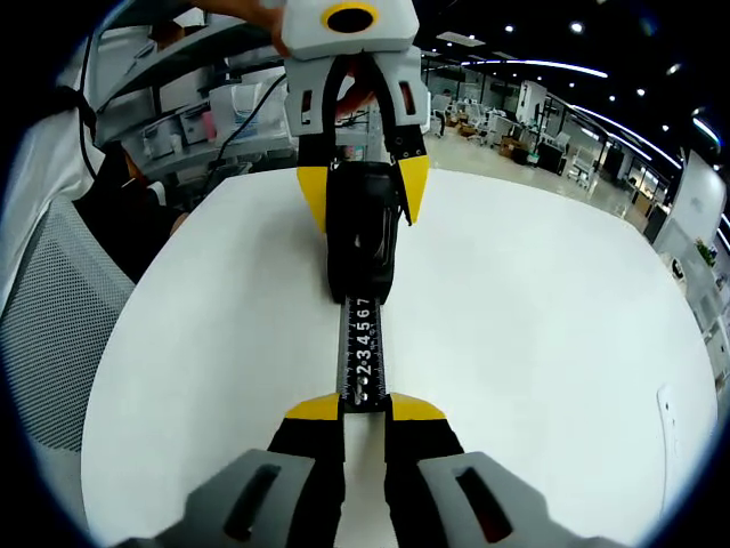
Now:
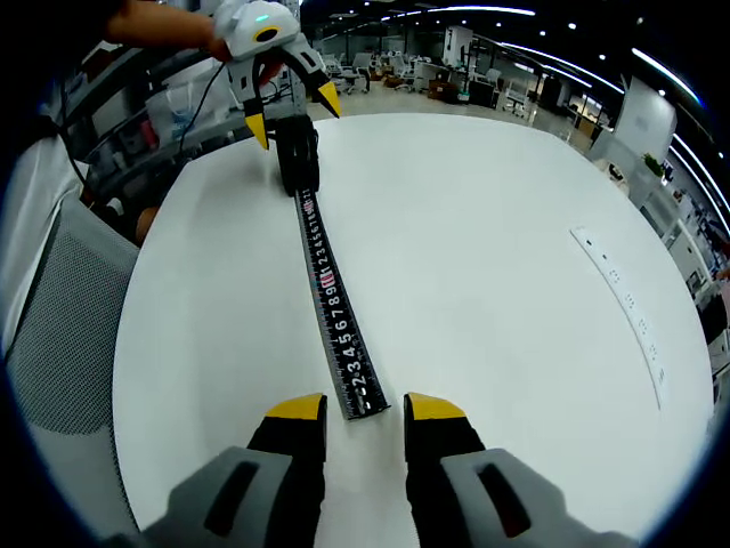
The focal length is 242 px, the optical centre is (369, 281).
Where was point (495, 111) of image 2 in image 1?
[560, 178]
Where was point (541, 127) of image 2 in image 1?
[600, 200]
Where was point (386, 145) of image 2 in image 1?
[483, 229]
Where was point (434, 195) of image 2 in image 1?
[543, 343]
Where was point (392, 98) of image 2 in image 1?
[464, 148]
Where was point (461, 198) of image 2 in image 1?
[571, 348]
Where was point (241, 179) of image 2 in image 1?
[277, 233]
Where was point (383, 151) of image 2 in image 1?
[481, 239]
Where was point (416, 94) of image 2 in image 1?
[488, 148]
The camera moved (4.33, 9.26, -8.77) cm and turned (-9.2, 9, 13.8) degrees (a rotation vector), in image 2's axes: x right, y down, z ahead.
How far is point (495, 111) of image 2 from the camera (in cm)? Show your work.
Match in image 1: (560, 178)
Lens distortion: too large to triangulate
Depth ~ 335.5 cm
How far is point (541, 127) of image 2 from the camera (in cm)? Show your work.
Match in image 1: (600, 200)
Lens distortion: too large to triangulate
Depth ~ 316.5 cm
